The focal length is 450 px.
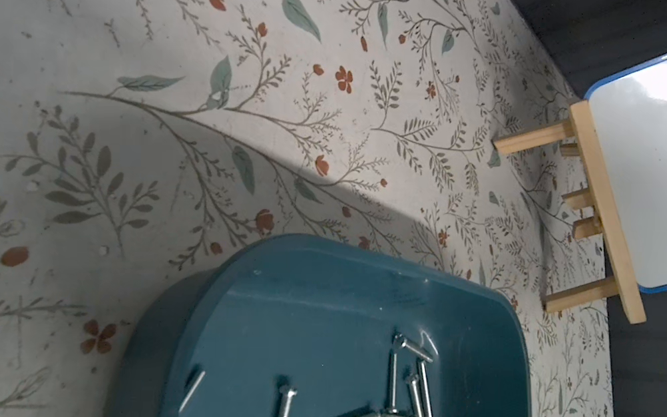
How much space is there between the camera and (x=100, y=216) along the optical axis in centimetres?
17.1

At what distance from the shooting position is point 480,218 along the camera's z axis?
0.39 metres

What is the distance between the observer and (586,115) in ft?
1.23

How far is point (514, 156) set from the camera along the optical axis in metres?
0.46

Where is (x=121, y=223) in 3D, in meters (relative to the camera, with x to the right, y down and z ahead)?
(-0.081, 0.005, 0.176)

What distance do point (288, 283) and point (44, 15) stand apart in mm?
140

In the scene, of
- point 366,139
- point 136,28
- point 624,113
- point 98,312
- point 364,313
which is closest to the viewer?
point 98,312

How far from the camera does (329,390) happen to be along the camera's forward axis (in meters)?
0.24

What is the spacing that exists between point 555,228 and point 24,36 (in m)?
0.52

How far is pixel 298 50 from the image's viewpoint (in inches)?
10.04

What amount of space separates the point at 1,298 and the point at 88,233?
0.104 feet

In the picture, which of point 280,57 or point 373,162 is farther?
point 373,162

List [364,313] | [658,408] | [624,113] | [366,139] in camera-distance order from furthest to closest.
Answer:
[658,408]
[624,113]
[366,139]
[364,313]

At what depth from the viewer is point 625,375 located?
66.7cm

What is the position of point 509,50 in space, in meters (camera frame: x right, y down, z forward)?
(0.195, -0.162, 0.484)

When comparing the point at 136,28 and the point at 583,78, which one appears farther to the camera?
the point at 583,78

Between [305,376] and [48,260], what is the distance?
0.409 ft

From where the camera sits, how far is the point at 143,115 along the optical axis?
0.613 ft

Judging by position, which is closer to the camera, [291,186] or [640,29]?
[291,186]

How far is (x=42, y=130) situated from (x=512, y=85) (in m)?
0.45

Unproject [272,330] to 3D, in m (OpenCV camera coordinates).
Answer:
(-0.028, 0.054, 0.215)

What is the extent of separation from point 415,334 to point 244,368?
0.13m

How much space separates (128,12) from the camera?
18.7cm
